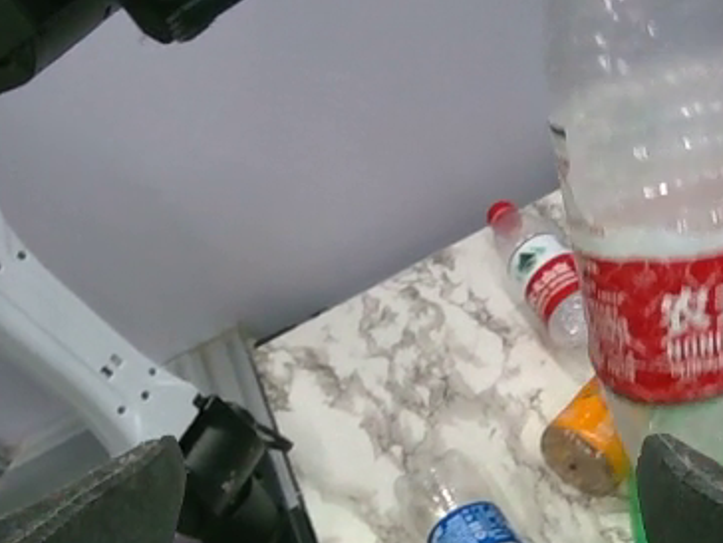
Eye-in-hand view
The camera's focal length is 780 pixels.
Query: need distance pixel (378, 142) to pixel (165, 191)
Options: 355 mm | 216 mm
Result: 216 mm
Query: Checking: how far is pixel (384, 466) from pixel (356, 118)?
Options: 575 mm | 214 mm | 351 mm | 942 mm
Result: 351 mm
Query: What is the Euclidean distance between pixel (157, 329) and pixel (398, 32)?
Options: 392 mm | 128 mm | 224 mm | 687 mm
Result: 392 mm
